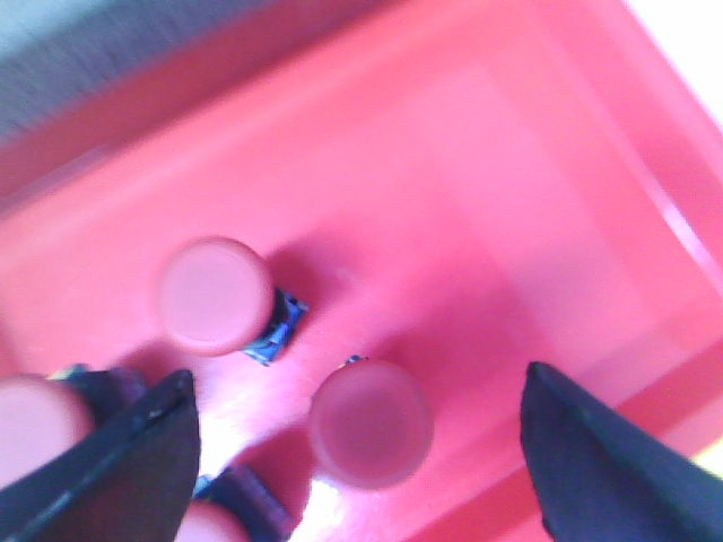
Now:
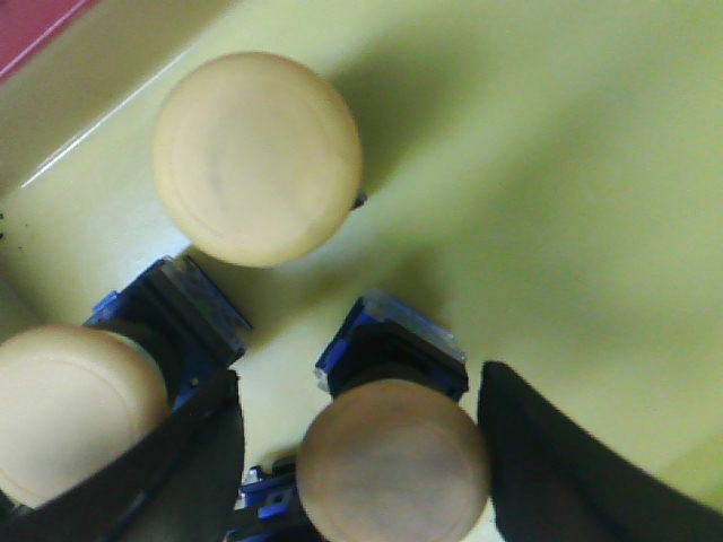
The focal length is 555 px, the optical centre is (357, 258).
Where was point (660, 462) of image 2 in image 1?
out of view
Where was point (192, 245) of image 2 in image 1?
out of view
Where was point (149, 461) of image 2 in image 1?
on the gripper
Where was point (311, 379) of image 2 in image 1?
out of view
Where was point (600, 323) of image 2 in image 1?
out of view
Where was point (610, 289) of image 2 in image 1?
out of view
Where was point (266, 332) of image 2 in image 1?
out of view
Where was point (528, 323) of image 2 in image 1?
out of view
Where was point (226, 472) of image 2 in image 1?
on the gripper
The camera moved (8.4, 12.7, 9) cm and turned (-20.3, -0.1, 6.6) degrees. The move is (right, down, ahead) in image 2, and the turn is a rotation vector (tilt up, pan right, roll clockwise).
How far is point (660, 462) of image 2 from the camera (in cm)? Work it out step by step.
Match in image 1: out of view, so can't triangulate
Depth ≈ 18.8 cm
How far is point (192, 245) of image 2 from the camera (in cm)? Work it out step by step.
Match in image 1: out of view, so can't triangulate
Depth ≈ 17.9 cm
